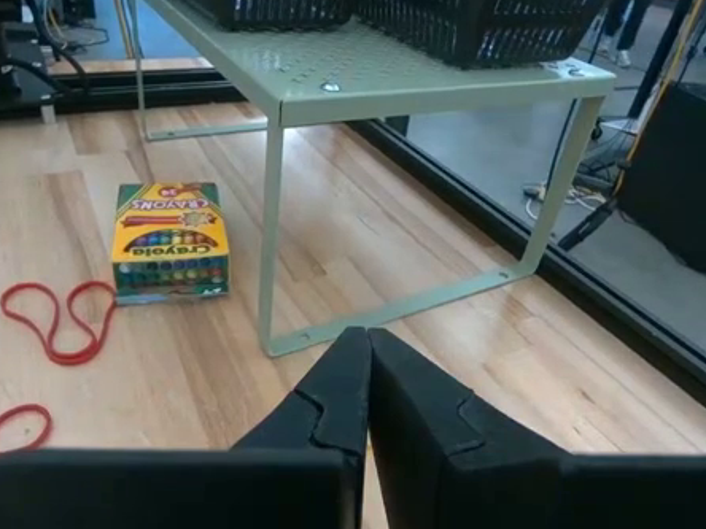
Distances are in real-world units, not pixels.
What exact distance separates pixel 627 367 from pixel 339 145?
1.152 ft

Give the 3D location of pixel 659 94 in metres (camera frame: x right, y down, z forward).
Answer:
(1.215, -0.678, 2.104)

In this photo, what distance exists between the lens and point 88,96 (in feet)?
1.763

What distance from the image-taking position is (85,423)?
248 millimetres

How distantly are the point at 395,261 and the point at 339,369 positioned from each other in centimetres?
31.9

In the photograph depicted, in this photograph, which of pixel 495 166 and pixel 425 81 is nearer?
pixel 425 81

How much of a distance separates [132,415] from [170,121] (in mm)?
389

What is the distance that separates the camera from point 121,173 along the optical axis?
1.470 ft

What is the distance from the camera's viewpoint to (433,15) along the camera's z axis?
291 millimetres

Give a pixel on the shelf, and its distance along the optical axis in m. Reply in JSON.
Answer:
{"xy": [441, 91], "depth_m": 0.258}

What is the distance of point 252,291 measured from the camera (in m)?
0.347

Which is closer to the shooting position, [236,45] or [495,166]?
[236,45]

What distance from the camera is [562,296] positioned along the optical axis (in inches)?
15.52

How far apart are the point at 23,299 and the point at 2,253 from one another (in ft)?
0.182

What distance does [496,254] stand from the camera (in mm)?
429

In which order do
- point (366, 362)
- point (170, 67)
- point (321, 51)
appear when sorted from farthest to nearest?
point (170, 67) > point (321, 51) > point (366, 362)

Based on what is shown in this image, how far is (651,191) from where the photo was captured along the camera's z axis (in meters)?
2.190

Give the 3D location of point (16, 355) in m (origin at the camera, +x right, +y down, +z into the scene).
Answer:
(-0.185, 0.050, 0.274)
